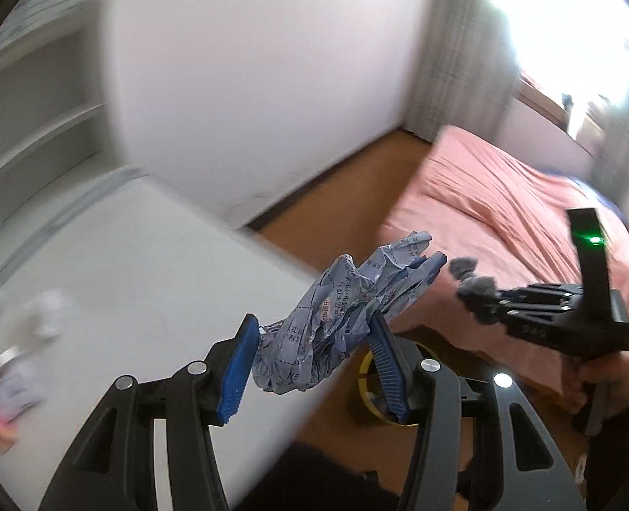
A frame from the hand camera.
Camera distance of the desk @ (121, 254)? No need to be exact.
~222 mm
Do you think the point at (148, 252) or the point at (151, 114) is closer to the camera?
the point at (148, 252)
Tell me the distance between the camera and the point at (335, 92). No need to be exact.
~1122 mm
please estimate depth for the bedspread @ (497, 216)
No need to be exact.
~824 mm
What's the camera's distance to the pale blue crumpled wrapper @ (334, 317)? No need to be exact.
~121 mm
What depth does the camera see the point at (473, 389) at? No need to be exact.
~69 mm
Quick sanity check: the point at (463, 320) more than 800 mm out from the camera? (yes/no)
no
